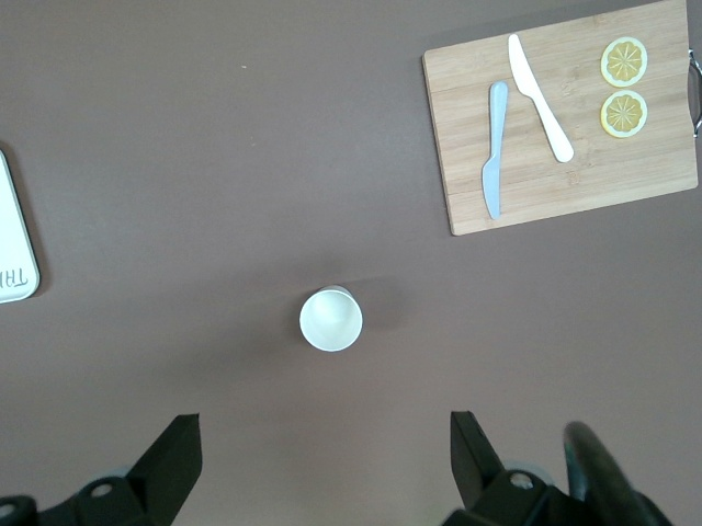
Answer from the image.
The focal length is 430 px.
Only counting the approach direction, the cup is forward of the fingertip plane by 41.9 cm.
